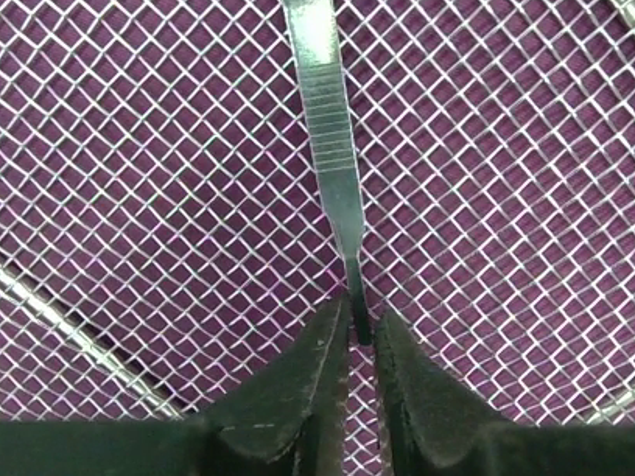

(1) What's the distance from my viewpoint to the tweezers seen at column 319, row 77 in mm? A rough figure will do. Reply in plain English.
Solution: About 131 mm from the camera.
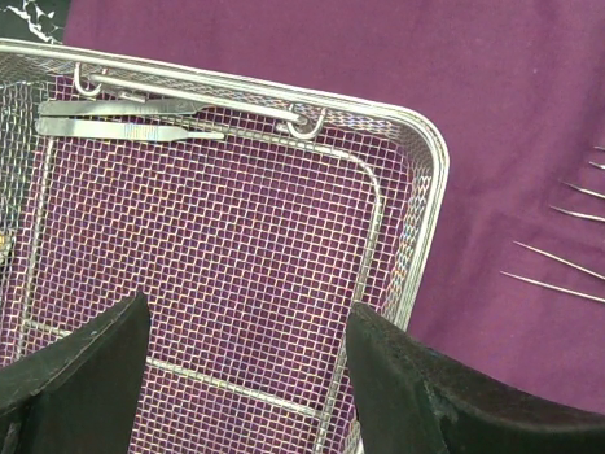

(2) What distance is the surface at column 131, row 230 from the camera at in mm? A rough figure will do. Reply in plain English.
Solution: I'd estimate 310 mm.
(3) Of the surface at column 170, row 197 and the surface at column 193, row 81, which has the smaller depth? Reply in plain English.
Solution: The surface at column 193, row 81, it seems.
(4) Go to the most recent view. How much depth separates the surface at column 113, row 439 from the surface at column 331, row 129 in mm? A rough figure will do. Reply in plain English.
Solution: Close to 181 mm.
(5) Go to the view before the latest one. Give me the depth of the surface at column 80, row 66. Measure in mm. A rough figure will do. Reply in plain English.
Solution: I'd estimate 139 mm.
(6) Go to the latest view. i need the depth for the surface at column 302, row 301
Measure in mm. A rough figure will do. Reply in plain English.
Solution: That's 299 mm.
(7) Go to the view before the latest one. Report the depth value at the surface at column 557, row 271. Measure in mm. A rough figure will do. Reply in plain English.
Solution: About 146 mm.
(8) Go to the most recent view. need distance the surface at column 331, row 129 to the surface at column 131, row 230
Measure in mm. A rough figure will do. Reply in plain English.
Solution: Somewhere around 136 mm.
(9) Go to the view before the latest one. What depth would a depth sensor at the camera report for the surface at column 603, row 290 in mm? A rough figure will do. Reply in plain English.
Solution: It's 147 mm away.
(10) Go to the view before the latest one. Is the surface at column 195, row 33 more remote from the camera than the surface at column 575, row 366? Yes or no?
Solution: No.
